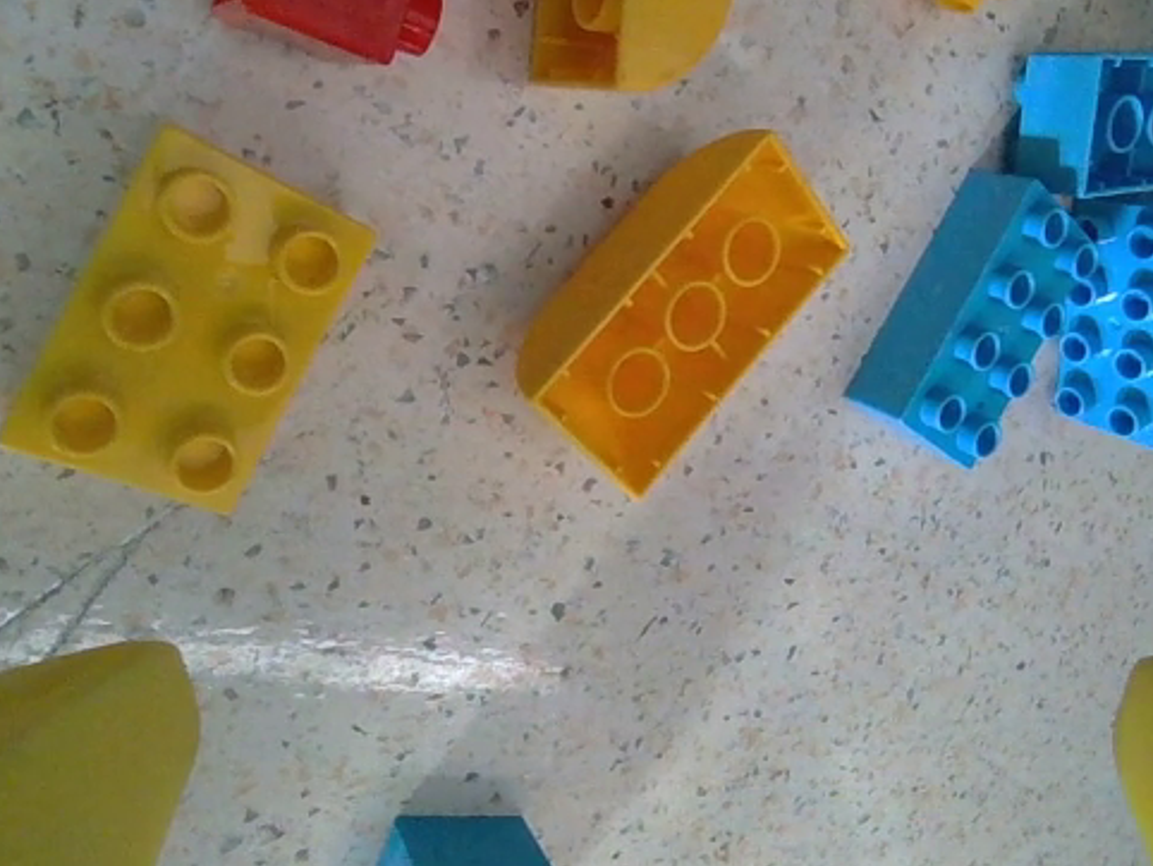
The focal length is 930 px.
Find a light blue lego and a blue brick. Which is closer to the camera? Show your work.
Light blue lego: at (998, 273), depth ~ 20.8 cm
Blue brick: at (1135, 348), depth ~ 23.8 cm
Depths: 20.8 < 23.8
Closer: light blue lego
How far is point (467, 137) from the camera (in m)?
0.160
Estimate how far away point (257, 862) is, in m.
0.177
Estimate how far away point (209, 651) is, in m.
0.161
